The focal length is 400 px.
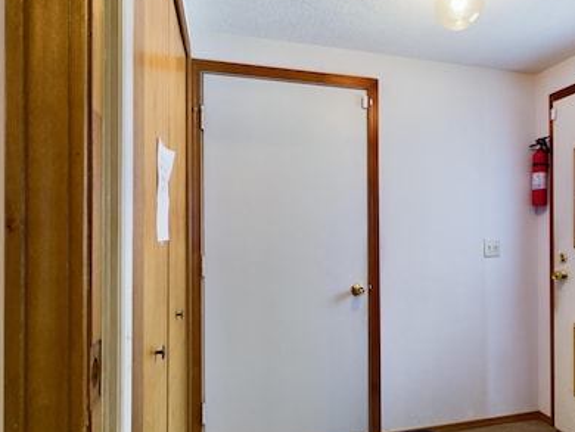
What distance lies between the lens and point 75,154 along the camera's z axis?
0.47m

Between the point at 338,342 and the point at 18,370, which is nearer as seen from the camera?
the point at 18,370

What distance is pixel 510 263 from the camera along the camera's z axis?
2.50 metres

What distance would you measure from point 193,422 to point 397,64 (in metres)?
2.38

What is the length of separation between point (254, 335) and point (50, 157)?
195 cm

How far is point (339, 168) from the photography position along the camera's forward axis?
2376mm

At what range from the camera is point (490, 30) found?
2085mm

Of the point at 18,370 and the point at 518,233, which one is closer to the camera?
the point at 18,370

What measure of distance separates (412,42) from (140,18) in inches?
71.6

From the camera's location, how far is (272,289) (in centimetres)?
230

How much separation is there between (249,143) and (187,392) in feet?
4.49

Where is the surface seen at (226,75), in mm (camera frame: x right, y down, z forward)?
(-312, -766, 2325)

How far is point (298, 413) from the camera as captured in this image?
226 cm

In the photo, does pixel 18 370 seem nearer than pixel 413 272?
Yes

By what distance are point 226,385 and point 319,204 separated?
1147 mm

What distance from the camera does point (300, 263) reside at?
2.33 meters

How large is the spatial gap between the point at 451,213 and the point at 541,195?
63 cm

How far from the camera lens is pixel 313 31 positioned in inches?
89.0

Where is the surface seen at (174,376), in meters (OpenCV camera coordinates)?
(-0.43, 0.64, 1.62)

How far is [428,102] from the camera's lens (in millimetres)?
2492

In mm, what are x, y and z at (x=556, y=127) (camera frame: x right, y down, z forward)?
(1757, -577, 2372)
